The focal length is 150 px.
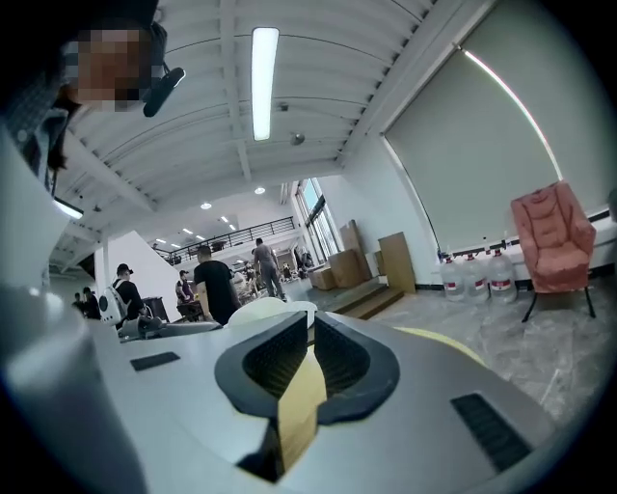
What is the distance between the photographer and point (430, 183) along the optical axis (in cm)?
132.7

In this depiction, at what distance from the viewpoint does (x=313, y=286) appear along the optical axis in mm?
3532

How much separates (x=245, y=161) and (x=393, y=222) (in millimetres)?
2197

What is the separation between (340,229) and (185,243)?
491.3 centimetres

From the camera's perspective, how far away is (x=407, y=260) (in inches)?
70.05

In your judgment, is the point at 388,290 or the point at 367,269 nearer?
the point at 388,290

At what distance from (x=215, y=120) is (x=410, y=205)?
241.9 centimetres

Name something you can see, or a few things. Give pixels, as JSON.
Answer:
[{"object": "plate", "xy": [255, 312]}]

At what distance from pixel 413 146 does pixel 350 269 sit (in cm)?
206.9

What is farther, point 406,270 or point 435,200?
point 406,270

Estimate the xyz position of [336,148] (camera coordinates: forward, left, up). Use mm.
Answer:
(2219, -470, 1628)

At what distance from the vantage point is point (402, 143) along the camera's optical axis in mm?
1456

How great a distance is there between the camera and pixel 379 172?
72.82 inches

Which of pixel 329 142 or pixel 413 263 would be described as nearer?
pixel 413 263

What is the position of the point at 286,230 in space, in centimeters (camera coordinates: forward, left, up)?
(453.2, 71.4, 40.7)

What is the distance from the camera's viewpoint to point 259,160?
194.9 centimetres

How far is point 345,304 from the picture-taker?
6.400 feet

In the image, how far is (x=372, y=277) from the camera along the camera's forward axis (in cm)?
242.5
